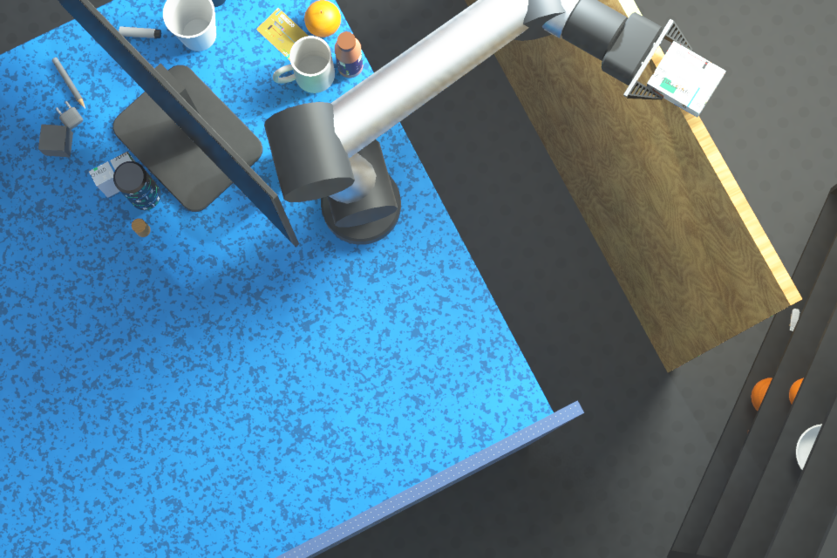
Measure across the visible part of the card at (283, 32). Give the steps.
Real span ≈ 6.4 cm
Edge pixels: (267, 18), (294, 43)
Apparent span = √((294 - 267)² + (43 - 18)²) = 37 px
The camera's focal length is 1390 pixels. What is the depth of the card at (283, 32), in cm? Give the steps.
Depth = focal length × real span / apparent span = 1390 × 6.4 / 37 = 240.4 cm
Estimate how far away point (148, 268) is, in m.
2.321
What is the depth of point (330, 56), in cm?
228.3
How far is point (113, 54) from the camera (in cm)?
218.7
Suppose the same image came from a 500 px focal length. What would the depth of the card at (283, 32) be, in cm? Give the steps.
Depth = focal length × real span / apparent span = 500 × 6.4 / 37 = 86.5 cm
